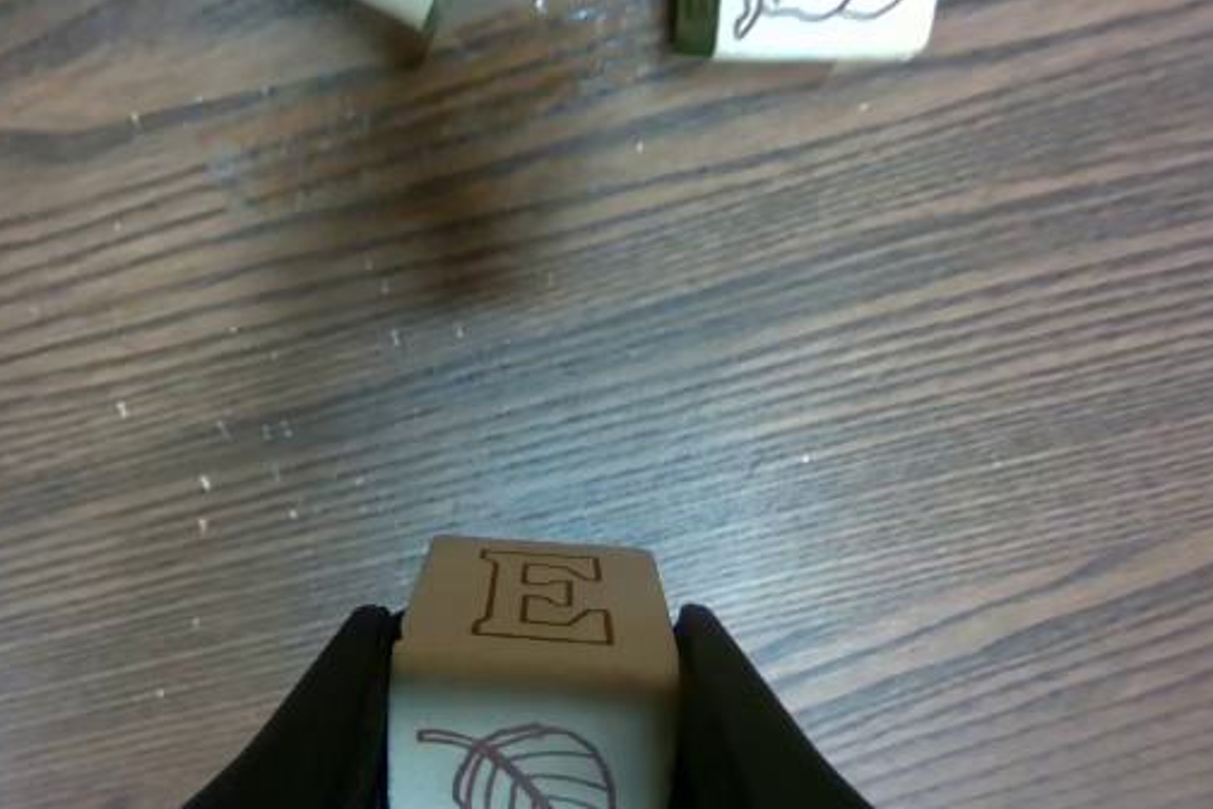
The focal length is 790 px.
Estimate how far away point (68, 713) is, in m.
0.190
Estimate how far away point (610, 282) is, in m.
0.152
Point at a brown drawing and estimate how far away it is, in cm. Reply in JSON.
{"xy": [535, 762], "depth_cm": 7.9}
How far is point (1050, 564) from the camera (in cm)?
18.0
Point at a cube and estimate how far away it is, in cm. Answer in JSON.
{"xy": [535, 689], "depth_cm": 7.7}
